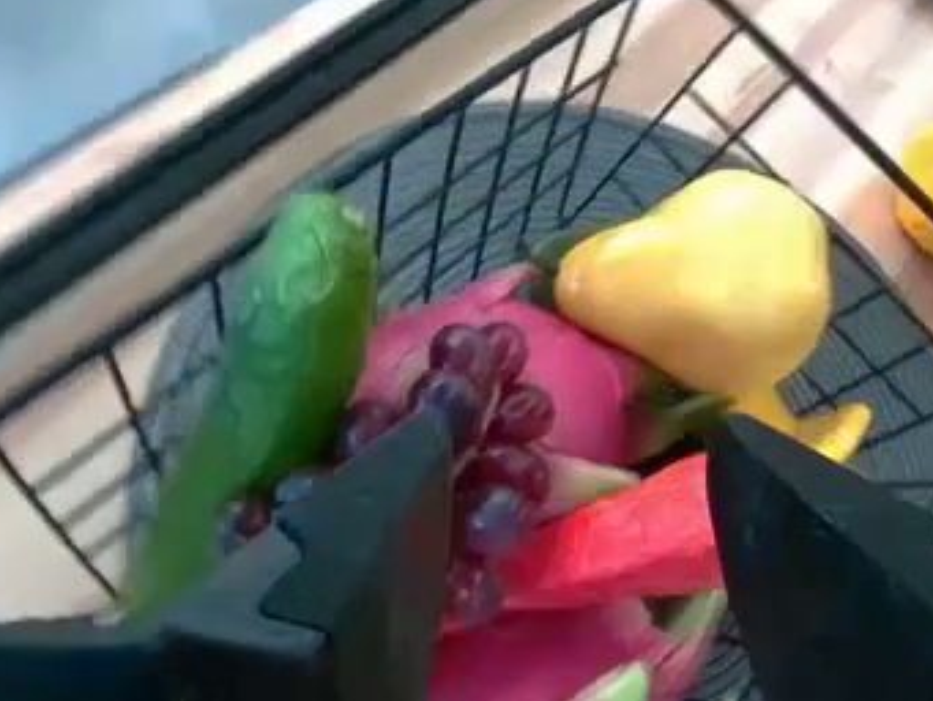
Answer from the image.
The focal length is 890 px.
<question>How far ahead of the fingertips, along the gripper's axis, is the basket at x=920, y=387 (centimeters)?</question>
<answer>Roughly 29.3 centimeters ahead of the tips.</answer>
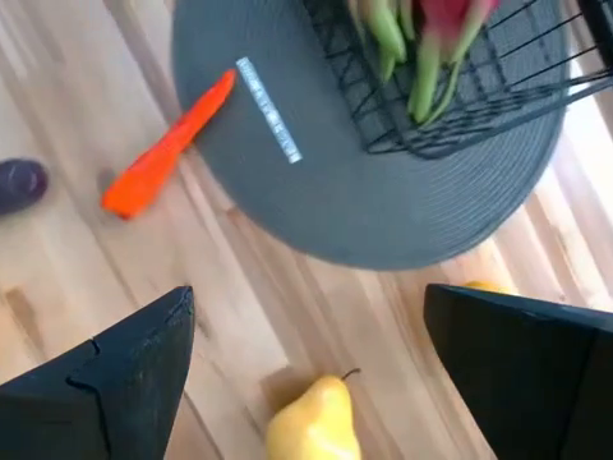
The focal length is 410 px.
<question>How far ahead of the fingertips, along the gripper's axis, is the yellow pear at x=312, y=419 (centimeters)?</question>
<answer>Roughly 14.7 centimeters ahead of the tips.</answer>
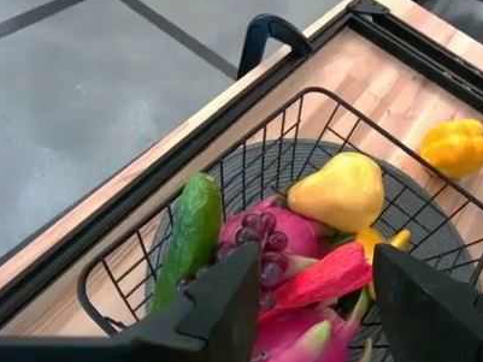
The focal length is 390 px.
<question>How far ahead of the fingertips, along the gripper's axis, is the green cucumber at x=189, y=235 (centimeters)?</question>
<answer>Roughly 16.2 centimeters ahead of the tips.</answer>
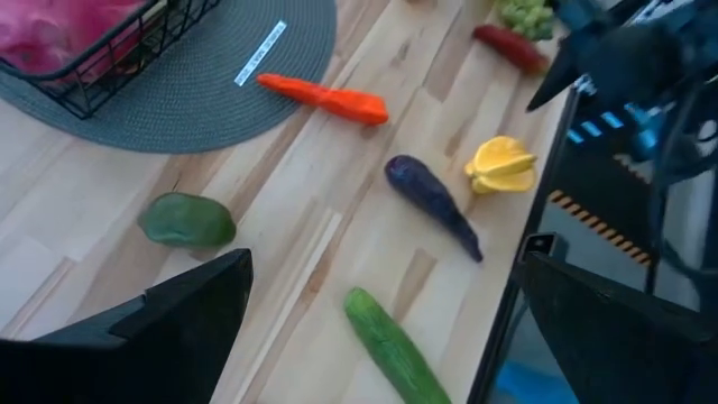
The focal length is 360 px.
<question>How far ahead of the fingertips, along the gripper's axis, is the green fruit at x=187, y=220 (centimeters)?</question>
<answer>Roughly 18.1 centimeters ahead of the tips.</answer>
